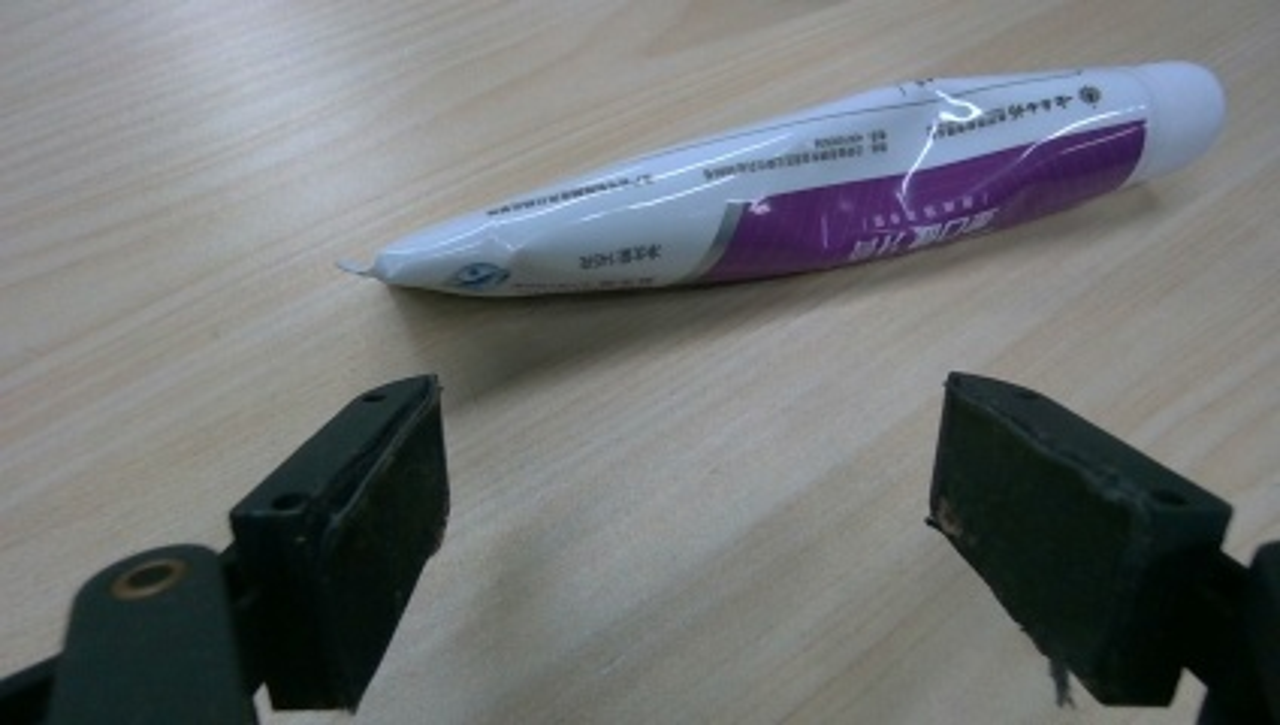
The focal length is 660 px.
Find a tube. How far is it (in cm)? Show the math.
Pixel: (925, 161)
Opposite edges: (429, 287), (1220, 89)
Apparent size = sqrt((1220 - 429)**2 + (287 - 89)**2) = 815 px
Actual size ~ 18.4 cm
Depth = focal length * actual size / apparent size = 660 * 18.4 / 815 = 14.9 cm
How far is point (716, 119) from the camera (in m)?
0.186
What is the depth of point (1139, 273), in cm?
15.7
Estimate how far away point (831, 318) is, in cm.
15.1
